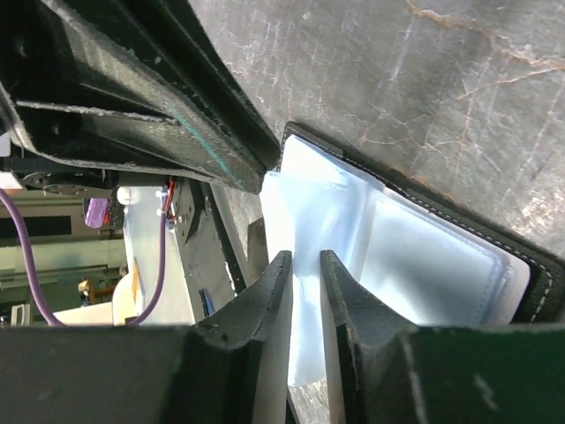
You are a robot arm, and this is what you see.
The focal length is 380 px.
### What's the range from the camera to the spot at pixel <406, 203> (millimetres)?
It's 133 mm away.

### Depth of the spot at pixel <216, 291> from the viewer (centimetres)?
It's 34.2 cm away.

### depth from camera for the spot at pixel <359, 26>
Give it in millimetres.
It's roughly 163 mm from the lens.

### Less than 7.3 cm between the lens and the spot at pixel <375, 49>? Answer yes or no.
no

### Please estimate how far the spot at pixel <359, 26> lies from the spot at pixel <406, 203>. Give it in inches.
About 3.3 in.

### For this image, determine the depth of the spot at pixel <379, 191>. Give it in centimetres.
14.5 cm.

